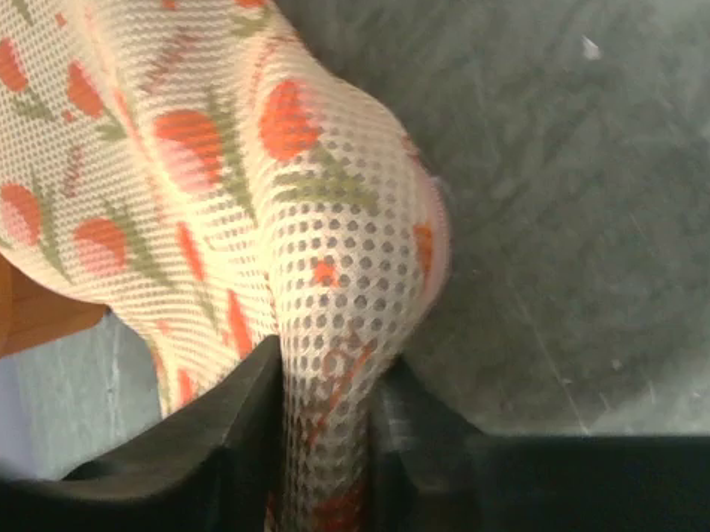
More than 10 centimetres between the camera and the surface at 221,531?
no
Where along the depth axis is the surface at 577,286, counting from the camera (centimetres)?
It's about 19.1 centimetres away.
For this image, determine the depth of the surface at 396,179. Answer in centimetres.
12.5 centimetres or so.
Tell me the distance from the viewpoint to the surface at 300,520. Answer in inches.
The camera is 4.5 inches from the surface at 300,520.
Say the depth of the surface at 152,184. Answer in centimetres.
That's 18.7 centimetres.
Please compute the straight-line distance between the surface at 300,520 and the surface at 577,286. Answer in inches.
Somewhere around 4.5 inches.
